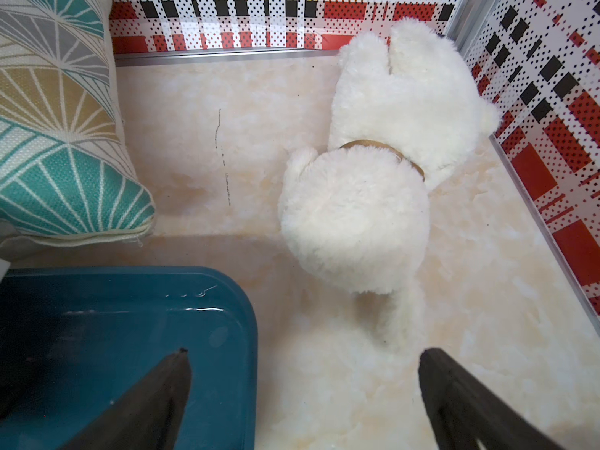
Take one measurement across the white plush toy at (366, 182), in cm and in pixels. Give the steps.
Actual size ≈ 23.5 cm
Edges: (316, 275), (446, 38)
Size in the image = sqrt((446 - 316)^2 + (275 - 38)^2) = 270 px
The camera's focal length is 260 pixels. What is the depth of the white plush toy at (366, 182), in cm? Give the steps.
Distance from the camera = focal length * actual size / size in the image = 260 * 23.5 / 270 = 22.6 cm
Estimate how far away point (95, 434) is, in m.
0.058
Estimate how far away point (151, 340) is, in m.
0.223
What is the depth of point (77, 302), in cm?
22.5
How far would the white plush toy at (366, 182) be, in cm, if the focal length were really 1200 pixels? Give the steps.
Distance from the camera = focal length * actual size / size in the image = 1200 * 23.5 / 270 = 104.4 cm
